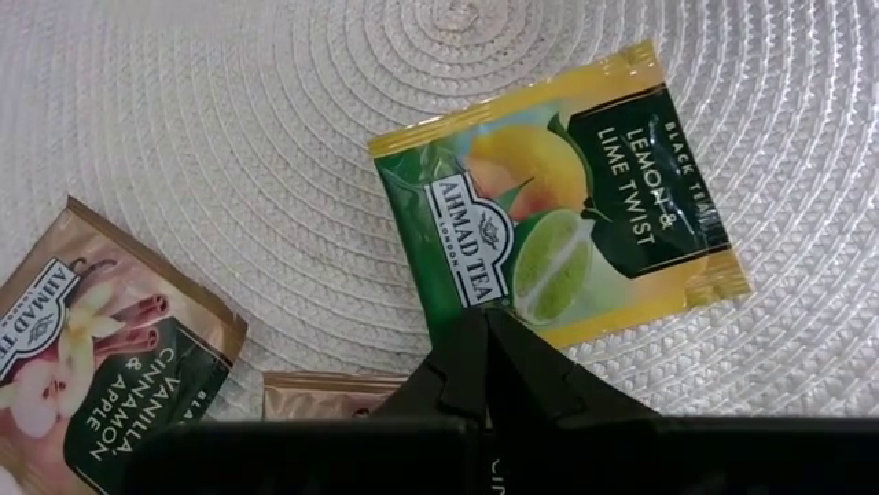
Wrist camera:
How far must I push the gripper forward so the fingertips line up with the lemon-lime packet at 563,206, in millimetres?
5mm
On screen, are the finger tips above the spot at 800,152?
no
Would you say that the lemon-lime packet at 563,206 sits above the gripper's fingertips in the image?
yes
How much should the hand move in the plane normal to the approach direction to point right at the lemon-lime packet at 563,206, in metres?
0.017m to the right, then 0.028m up
